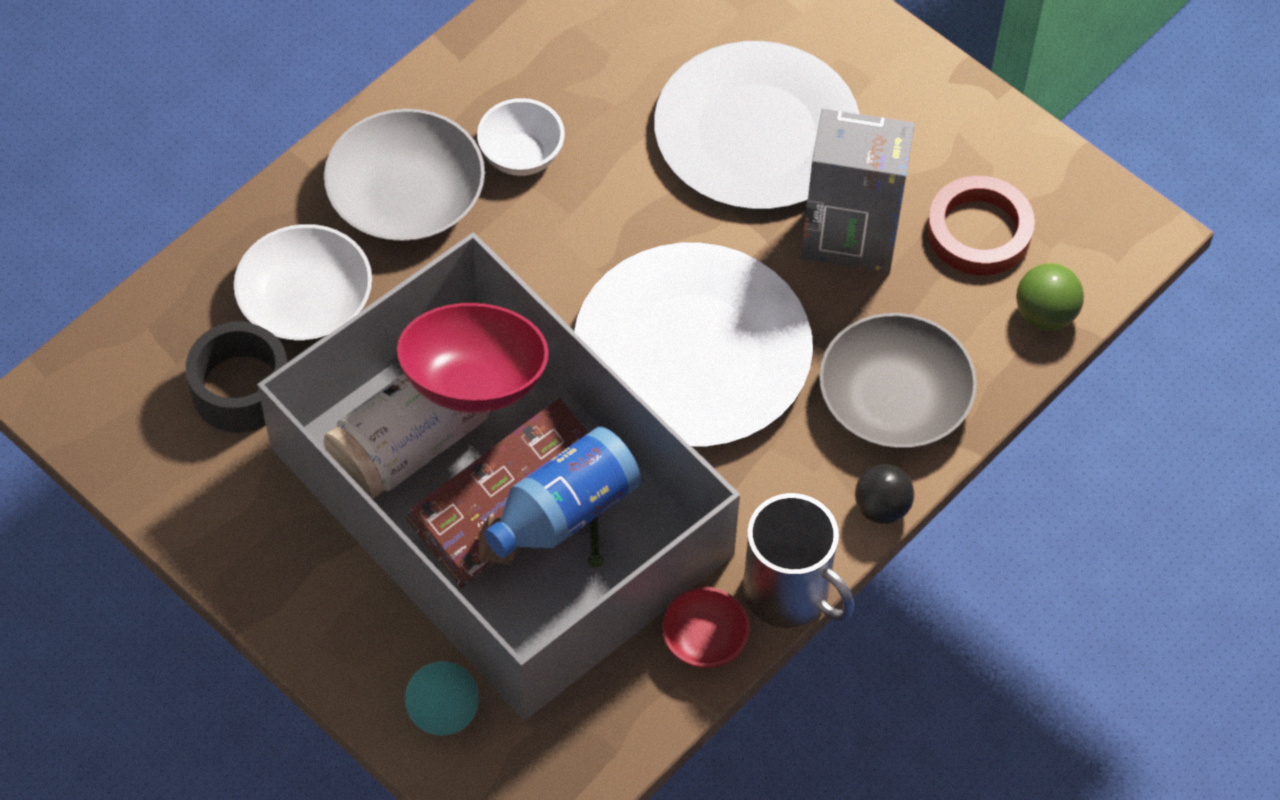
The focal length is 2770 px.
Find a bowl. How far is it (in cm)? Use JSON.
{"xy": [705, 627], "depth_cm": 257.7}
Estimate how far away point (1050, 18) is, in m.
3.442
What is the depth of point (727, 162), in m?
2.847
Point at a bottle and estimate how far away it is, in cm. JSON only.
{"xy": [565, 494], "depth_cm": 250.6}
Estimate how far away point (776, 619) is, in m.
2.571
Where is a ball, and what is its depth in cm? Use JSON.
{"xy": [1050, 296], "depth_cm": 270.1}
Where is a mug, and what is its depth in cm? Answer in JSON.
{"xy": [793, 563], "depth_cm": 261.3}
